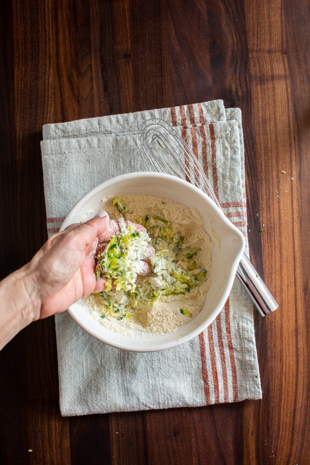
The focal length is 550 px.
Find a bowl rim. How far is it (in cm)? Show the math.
Pixel: (228, 282)
Opposite edges: (139, 172), (176, 345)
Size in the image = √((176 − 139)² + (345 − 172)²) = 177 px
Physical size ≈ 23.0 cm
Depth = focal length × physical size ÷ size in the image = 550 × 23.0 ÷ 177 = 71.5 cm
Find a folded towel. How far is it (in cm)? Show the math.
Pixel: (189, 360)
Opposite edges: (141, 111), (164, 407)
Size in the image = √((164 − 141)² + (407 − 111)²) = 297 px
Physical size ≈ 43.6 cm
Depth = focal length × physical size ÷ size in the image = 550 × 43.6 ÷ 297 = 80.7 cm
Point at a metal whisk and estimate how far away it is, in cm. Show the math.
Pixel: (190, 170)
Opposite edges: (147, 120), (272, 311)
Size in the image = √((272 − 147)² + (311 − 120)²) = 228 px
Physical size ≈ 33.7 cm
Depth = focal length × physical size ÷ size in the image = 550 × 33.7 ÷ 228 = 81.3 cm
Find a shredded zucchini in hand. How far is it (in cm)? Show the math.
Pixel: (123, 257)
Opposite edges: (108, 291), (134, 225)
Size in the image = √((134 − 108)² + (291 − 225)²) = 71 px
Physical size ≈ 9.3 cm
Depth = focal length × physical size ÷ size in the image = 550 × 9.3 ÷ 71 = 72.0 cm
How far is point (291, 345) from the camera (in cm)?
82.8
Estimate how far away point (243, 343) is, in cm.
80.8
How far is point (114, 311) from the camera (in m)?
0.754
